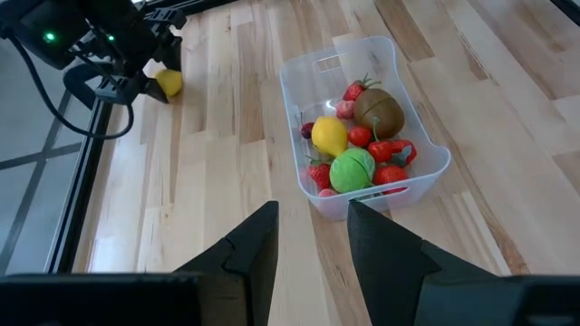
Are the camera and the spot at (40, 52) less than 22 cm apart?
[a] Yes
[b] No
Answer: [b] No
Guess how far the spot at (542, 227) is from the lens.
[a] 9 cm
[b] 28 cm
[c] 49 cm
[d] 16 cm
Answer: [b] 28 cm
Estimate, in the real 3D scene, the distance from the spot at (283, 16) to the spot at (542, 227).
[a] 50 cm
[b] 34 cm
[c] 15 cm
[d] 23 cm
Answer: [a] 50 cm
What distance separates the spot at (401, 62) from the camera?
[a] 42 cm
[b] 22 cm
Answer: [a] 42 cm
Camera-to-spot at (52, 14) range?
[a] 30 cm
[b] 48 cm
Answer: [a] 30 cm
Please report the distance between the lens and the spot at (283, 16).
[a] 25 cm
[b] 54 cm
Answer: [b] 54 cm
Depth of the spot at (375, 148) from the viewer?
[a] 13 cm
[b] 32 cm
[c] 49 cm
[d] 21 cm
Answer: [b] 32 cm
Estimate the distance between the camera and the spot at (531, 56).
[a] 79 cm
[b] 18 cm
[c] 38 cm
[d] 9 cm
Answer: [c] 38 cm
